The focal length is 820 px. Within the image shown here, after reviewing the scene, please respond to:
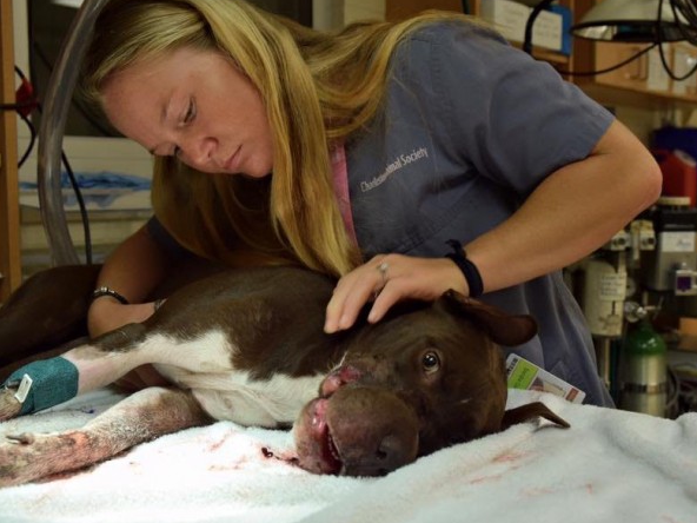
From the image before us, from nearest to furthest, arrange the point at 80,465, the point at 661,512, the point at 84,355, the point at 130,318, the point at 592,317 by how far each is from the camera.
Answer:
the point at 661,512
the point at 80,465
the point at 84,355
the point at 130,318
the point at 592,317

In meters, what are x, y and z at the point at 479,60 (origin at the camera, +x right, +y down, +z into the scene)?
(0.23, -0.35, 1.41)

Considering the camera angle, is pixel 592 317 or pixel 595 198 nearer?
pixel 595 198

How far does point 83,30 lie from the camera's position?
161 centimetres

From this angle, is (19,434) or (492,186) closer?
(19,434)

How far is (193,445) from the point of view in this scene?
112 centimetres

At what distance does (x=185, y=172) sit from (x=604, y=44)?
311 centimetres

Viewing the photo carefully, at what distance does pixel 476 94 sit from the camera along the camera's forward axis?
54.9 inches

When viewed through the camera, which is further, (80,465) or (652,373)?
(652,373)

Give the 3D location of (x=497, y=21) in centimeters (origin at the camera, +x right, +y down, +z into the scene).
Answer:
(59, -95, 323)

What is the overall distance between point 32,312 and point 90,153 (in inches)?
46.2

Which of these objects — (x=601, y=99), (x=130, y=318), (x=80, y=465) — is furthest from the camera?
(x=601, y=99)

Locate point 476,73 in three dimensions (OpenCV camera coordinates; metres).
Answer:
(0.22, -0.32, 1.40)

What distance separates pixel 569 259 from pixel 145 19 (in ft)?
2.71

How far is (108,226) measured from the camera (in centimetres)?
258

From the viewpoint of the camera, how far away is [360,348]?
124cm

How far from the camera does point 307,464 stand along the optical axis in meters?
1.02

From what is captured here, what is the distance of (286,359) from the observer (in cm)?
134

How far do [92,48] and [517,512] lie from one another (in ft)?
3.58

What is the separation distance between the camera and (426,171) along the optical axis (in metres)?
1.46

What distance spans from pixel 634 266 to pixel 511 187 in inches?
47.9

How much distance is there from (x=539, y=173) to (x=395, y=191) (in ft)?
0.84

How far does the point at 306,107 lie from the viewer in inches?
55.2
